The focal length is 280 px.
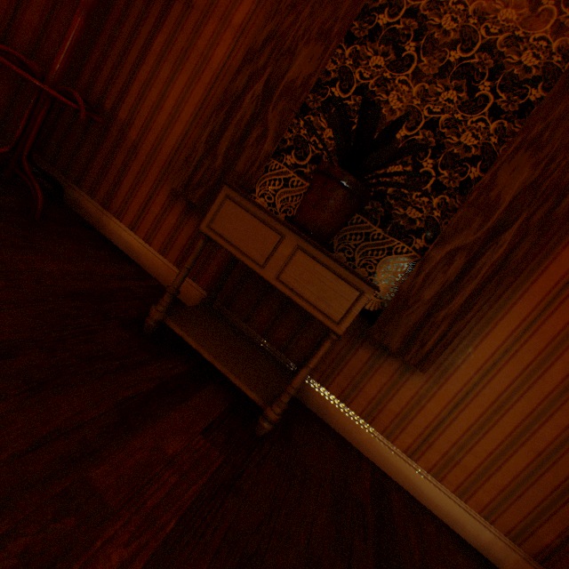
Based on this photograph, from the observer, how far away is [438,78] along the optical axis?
5.52ft

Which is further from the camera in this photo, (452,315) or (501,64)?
(501,64)

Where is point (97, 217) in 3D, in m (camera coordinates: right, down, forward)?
(-1.46, -0.52, 2.21)

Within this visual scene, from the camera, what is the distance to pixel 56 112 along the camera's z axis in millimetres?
2305

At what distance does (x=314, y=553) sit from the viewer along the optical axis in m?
0.98

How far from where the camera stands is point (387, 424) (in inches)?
67.1

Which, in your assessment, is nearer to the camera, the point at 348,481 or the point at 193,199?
the point at 348,481

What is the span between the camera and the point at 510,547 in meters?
1.55

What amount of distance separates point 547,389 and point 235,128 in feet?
7.52

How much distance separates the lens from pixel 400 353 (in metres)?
1.58

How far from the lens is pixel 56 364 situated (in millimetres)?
1013

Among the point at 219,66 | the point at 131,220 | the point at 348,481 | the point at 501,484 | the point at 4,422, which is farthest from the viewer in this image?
the point at 131,220

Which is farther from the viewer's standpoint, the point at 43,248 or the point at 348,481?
the point at 43,248

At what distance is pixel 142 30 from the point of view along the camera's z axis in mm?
2072

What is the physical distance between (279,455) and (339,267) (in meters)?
0.89

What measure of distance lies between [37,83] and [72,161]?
0.85 meters

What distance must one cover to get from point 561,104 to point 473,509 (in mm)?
2142

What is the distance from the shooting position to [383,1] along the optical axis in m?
1.73

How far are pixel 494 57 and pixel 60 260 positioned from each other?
268 centimetres

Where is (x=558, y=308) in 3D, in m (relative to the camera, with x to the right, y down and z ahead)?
(1.42, 0.12, 1.47)

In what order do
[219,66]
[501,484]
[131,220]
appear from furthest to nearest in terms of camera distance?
1. [131,220]
2. [219,66]
3. [501,484]

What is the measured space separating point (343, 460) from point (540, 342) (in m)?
1.22

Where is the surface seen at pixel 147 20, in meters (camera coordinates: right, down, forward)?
(-0.99, -1.91, 2.06)
